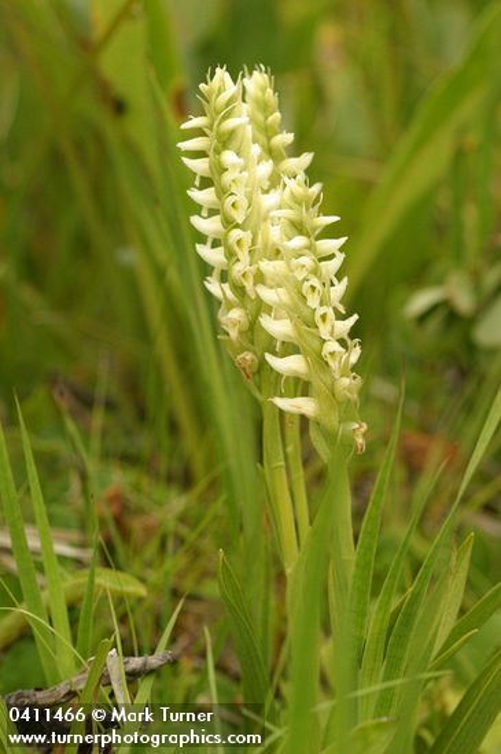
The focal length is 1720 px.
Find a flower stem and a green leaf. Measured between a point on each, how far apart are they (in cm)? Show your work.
Flower stem: at (279, 484), depth ≈ 44.8 cm
Green leaf: at (363, 594), depth ≈ 42.9 cm
Gap across the image ≈ 3.3 cm
Depth gap = 44.8 - 42.9 = 1.9 cm
Total distance = sqrt(gap across the image^2 + depth gap^2) = sqrt(3.3^2 + 1.9^2) = 3.8 cm
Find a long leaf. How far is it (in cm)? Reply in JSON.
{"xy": [50, 562], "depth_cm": 45.9}
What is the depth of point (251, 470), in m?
0.51
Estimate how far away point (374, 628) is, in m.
0.43
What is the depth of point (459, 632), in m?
0.44
